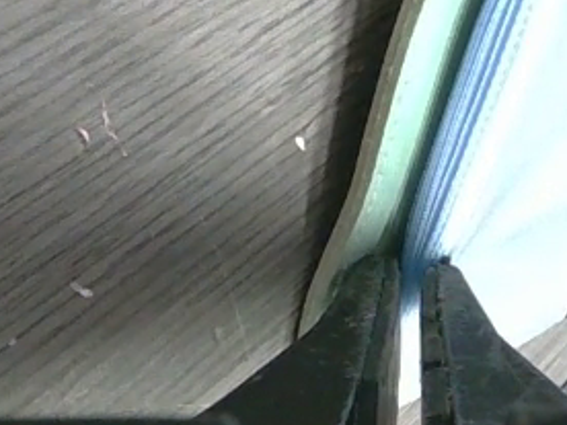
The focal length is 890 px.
### Is the gap between the camera and pixel (x=218, y=333) smaller than 8 cm?
No

### Is the gap between the camera and pixel (x=144, y=159) smaller than 8 cm?
No

### Is the gap between the camera and pixel (x=224, y=138) smaller than 6 cm?
No

### Is the gap between the camera and pixel (x=557, y=265) smaller than 7.3 cm?
No

